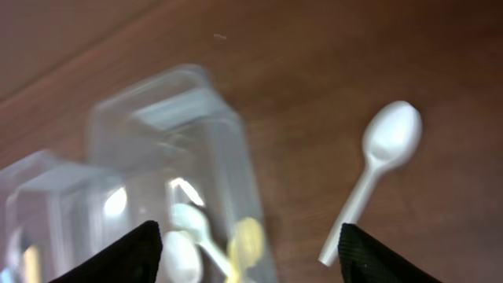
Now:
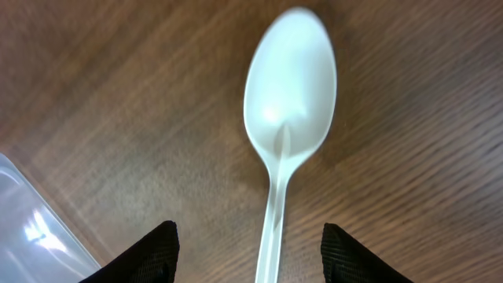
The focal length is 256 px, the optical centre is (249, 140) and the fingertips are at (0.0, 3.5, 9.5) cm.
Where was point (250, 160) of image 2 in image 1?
[357, 155]
